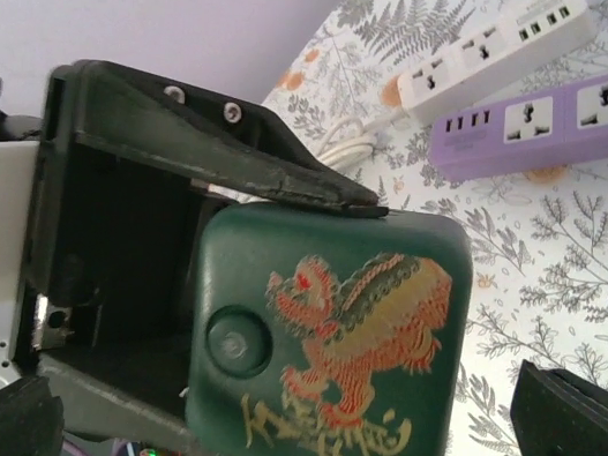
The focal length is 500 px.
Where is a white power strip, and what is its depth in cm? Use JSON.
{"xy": [545, 27], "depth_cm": 38.6}
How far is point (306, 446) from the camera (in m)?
0.10
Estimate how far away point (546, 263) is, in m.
0.34
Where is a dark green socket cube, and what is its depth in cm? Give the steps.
Pixel: (333, 292)
Edge pixels: (194, 338), (458, 360)
Apparent size = √((458 − 194)² + (360 − 338)²) = 265 px
Real size ≈ 5.5 cm
Depth = focal length × real size ÷ apparent size = 500 × 5.5 ÷ 265 = 10.4 cm
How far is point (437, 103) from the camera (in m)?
0.44
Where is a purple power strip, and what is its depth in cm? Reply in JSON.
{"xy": [592, 119], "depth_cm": 33.2}
